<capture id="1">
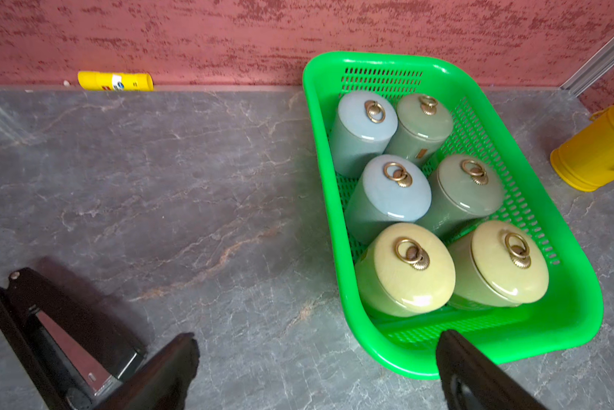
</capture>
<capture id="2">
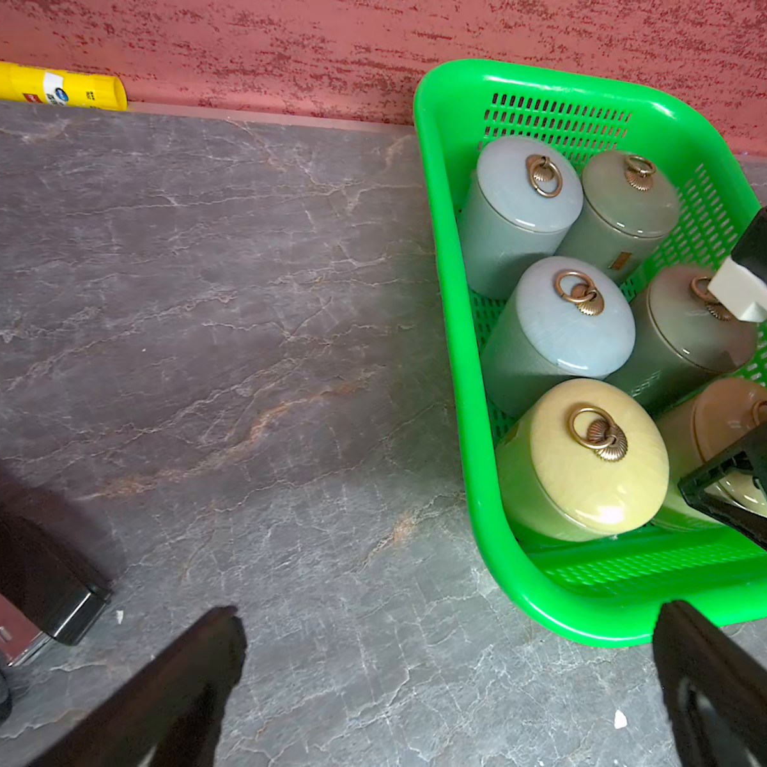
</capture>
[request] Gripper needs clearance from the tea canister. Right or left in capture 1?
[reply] left
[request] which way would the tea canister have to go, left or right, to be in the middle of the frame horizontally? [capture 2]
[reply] left
